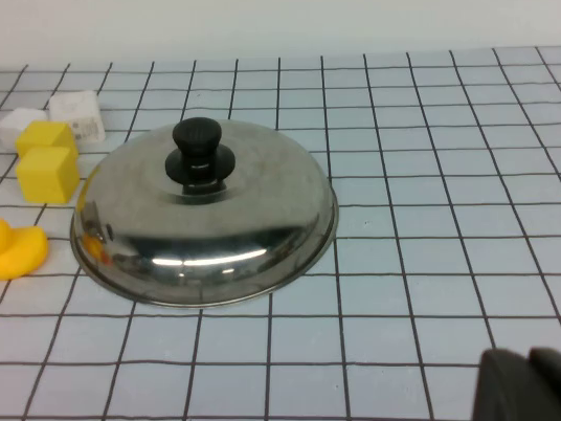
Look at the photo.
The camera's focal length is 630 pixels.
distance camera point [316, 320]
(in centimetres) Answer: 42.4 centimetres.
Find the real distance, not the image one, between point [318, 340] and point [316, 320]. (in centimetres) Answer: 1.8 centimetres.
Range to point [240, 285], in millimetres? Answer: 440 millimetres.
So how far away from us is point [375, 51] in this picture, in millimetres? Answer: 731 millimetres.
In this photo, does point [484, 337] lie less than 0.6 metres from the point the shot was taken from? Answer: Yes.
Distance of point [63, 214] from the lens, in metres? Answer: 0.516 metres.
